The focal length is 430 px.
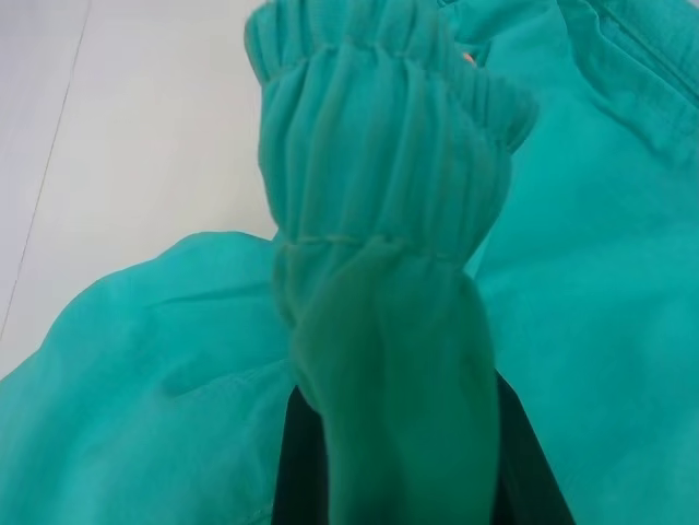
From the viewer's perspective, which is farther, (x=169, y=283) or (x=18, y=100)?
(x=18, y=100)

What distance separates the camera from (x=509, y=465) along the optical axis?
0.200ft

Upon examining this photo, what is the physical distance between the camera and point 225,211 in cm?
20.1

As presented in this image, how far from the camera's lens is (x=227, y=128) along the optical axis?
0.227m

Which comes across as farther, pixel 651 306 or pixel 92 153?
pixel 92 153

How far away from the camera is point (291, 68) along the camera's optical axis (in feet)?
0.237

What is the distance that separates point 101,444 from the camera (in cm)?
10.5

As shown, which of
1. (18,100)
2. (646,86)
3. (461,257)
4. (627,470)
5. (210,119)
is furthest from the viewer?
(18,100)

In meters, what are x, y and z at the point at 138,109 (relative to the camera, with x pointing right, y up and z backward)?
(-0.129, 0.093, -0.258)

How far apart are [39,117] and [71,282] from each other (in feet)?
0.499

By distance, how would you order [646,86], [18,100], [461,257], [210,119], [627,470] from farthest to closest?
1. [18,100]
2. [210,119]
3. [646,86]
4. [627,470]
5. [461,257]

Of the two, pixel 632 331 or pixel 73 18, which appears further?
pixel 73 18

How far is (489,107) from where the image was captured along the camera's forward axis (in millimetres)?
81

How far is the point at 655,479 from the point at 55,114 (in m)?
0.362

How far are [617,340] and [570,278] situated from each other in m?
0.022

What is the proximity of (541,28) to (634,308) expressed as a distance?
0.402 feet

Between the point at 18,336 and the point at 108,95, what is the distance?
160 mm

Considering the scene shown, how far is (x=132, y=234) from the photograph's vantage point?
213 millimetres

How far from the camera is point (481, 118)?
0.261 feet

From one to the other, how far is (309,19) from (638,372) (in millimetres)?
122

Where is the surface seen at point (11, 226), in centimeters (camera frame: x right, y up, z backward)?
(-19.6, 2.1, -24.3)

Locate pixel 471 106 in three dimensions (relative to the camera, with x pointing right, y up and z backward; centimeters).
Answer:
(2.2, 2.9, -7.9)

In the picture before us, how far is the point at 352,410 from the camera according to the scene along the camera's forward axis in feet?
0.202
